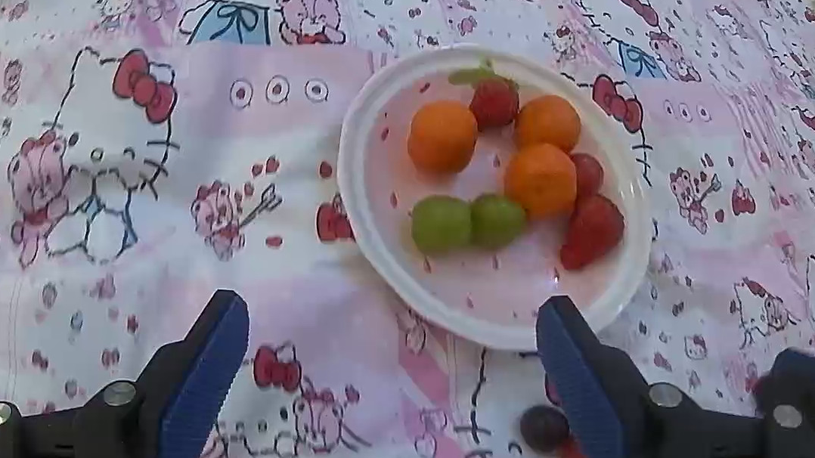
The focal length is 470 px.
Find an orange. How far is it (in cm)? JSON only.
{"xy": [540, 175], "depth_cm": 24.9}
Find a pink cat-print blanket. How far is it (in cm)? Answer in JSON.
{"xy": [116, 141], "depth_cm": 21.8}
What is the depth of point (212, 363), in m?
0.090
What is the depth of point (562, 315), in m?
0.101
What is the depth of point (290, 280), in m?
0.211
